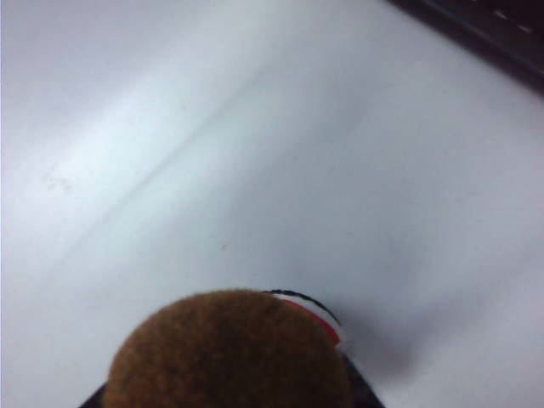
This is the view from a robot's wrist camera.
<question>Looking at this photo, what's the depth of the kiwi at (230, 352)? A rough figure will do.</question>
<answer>It's 67 millimeters away.</answer>
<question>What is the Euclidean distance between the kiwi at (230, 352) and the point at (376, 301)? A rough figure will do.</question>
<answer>Roughly 117 millimeters in a straight line.</answer>
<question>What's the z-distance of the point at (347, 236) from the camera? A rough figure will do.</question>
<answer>It's about 174 millimeters away.</answer>
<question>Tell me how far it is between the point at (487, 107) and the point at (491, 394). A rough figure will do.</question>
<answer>I'd say 122 millimeters.</answer>
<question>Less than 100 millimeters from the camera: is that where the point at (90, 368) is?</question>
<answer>no</answer>
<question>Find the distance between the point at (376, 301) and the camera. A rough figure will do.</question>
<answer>About 170 millimeters.</answer>
